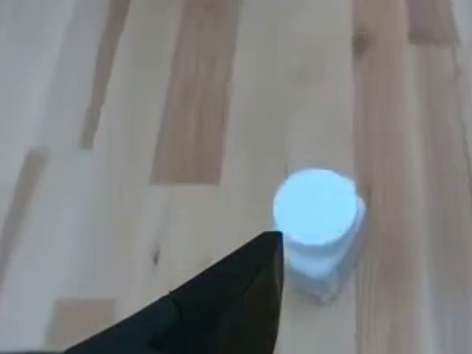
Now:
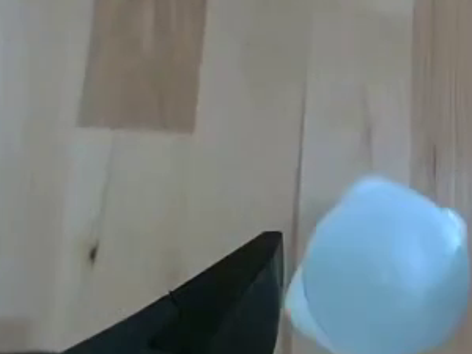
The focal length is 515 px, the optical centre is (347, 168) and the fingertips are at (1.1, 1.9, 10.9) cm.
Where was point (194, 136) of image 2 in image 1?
[220, 187]
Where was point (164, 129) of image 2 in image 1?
[201, 184]
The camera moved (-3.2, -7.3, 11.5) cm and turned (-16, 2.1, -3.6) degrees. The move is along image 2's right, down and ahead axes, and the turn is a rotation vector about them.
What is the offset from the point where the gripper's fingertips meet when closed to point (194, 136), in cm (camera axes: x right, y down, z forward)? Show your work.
In image 1: (220, 187)
Lens distortion: small
With the camera's turn undone = (220, 187) rotated by (16, -2.1, 3.6) degrees = (199, 31)
Parallax in y = 31 - 136 = -105 px
Pixels from centre = 31 - 168 = -137 px
Depth = (focal length * move down - pixels from centre * move ahead) / parallax = (515 * (-7.3) - (-137) * 11.5) / (-105) = (-3759.5 - (-1575.5)) / (-105) = -2184 / (-105) = 20.8 cm
Right of the camera = (x - centre x) * depth / focal length = (194 - 347) * 20.8 / 515 = -6.2 cm
Down from the camera = (y - centre y) * depth / focal length = (136 - 168) * 20.8 / 515 = -1.3 cm
From the fingertips = (right, down, depth) - fingertips = (-6.2, -1.3, 20.8) - (1.1, 1.9, 10.9) = (-7.3, -3.2, 9.9) cm
Would the fingertips close on that exact spot? no
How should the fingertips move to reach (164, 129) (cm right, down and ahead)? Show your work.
In image 1: (201, 184)
Lens distortion: small
With the camera's turn undone = (201, 184) rotated by (16, -2.1, 3.6) degrees = (179, 26)
Parallax in y = 26 - 129 = -103 px
Pixels from centre = 26 - 168 = -142 px
Depth = (focal length * move down - pixels from centre * move ahead) / parallax = (515 * (-7.3) - (-142) * 11.5) / (-103) = (-3759.5 - (-1633)) / (-103) = -2126.5 / (-103) = 20.6 cm
Right of the camera = (x - centre x) * depth / focal length = (164 - 347) * 20.6 / 515 = -7.3 cm
Down from the camera = (y - centre y) * depth / focal length = (129 - 168) * 20.6 / 515 = -1.6 cm
From the fingertips = (right, down, depth) - fingertips = (-7.3, -1.6, 20.6) - (1.1, 1.9, 10.9) = (-8.4, -3.5, 9.7) cm
Would the fingertips close on that exact spot? no
